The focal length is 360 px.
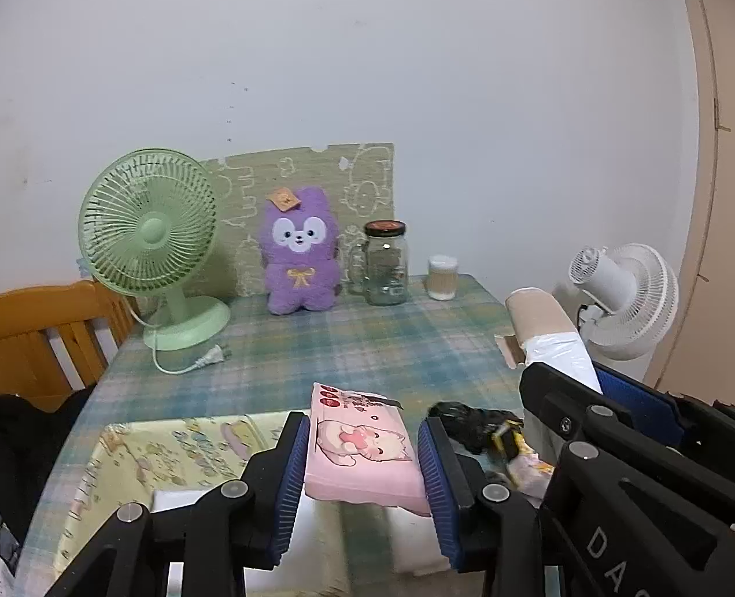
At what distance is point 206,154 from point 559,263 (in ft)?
2.764

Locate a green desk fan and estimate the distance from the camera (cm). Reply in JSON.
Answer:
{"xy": [155, 240], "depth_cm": 41.4}

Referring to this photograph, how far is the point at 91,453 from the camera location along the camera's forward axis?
1.022ft

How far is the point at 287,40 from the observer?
508 millimetres

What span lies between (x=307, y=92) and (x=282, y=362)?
473 mm

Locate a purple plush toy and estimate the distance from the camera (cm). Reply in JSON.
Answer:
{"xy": [300, 257], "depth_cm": 59.0}

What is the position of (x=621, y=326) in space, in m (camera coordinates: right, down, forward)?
(0.570, 0.048, 0.651)

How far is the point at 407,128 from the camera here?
62.8 centimetres

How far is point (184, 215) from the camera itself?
440mm

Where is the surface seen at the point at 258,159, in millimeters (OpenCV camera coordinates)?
(-197, -258, 599)

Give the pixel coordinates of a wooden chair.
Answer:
(28, 338)

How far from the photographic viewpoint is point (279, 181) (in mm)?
625

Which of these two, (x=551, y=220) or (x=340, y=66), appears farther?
(x=551, y=220)

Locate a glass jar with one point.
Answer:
(385,263)

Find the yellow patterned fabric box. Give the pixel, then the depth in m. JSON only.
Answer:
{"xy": [161, 471], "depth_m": 0.257}

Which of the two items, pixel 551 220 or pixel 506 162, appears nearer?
pixel 506 162

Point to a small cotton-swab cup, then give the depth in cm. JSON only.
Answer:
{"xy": [443, 277], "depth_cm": 63.6}

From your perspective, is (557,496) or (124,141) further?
(124,141)

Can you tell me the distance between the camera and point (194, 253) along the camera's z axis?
1.557 ft

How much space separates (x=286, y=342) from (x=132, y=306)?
0.380 metres

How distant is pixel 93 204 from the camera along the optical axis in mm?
357

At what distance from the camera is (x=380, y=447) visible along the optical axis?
0.114 m

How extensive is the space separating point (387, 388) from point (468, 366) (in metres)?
0.120
